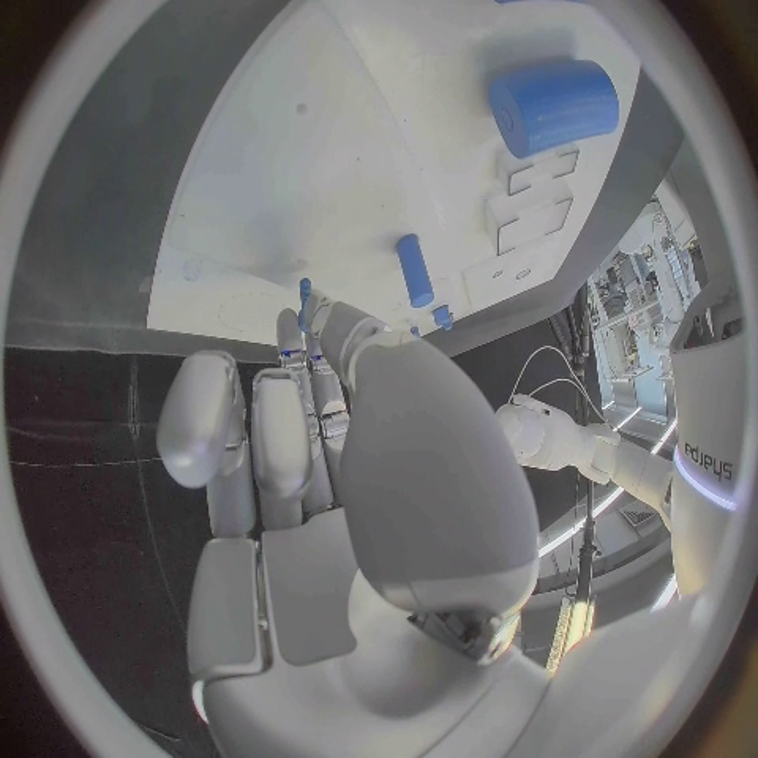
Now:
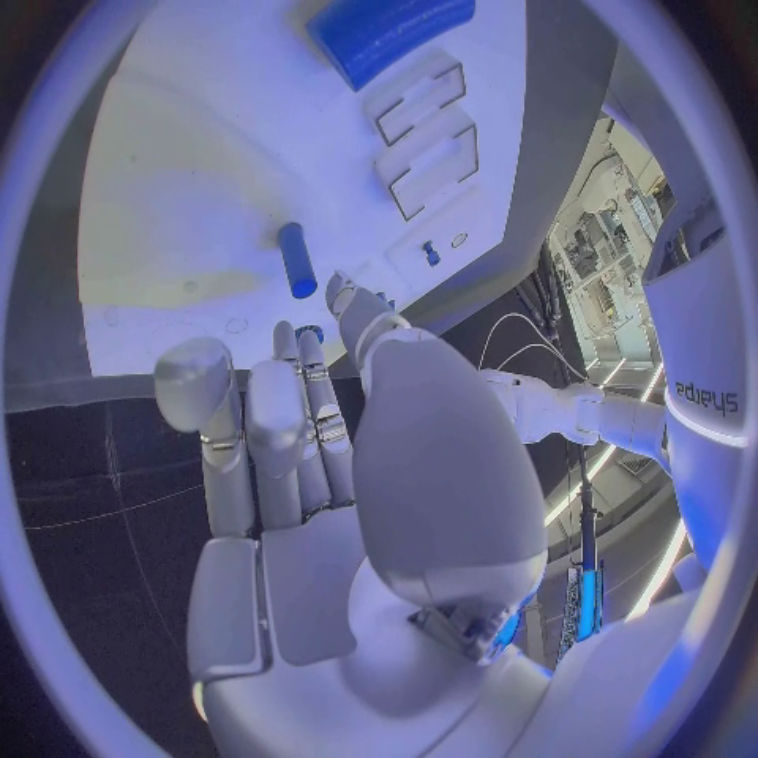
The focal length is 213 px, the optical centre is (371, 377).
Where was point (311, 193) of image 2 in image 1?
[432, 210]
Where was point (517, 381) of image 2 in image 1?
[546, 411]
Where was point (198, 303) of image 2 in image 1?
[289, 278]
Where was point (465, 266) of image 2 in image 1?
[517, 294]
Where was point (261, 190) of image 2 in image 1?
[395, 194]
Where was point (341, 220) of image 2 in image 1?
[443, 238]
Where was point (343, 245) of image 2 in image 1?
[435, 259]
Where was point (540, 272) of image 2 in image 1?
[575, 308]
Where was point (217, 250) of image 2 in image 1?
[332, 233]
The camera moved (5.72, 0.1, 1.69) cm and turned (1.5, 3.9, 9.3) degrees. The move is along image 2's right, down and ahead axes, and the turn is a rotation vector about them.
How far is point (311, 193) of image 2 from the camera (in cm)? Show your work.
In image 1: (432, 210)
Lens distortion: too large to triangulate
Depth by eye ≈ 11.5 cm
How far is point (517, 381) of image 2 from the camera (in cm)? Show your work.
In image 1: (546, 411)
Lens distortion: too large to triangulate
Depth by eye ≈ 34.3 cm
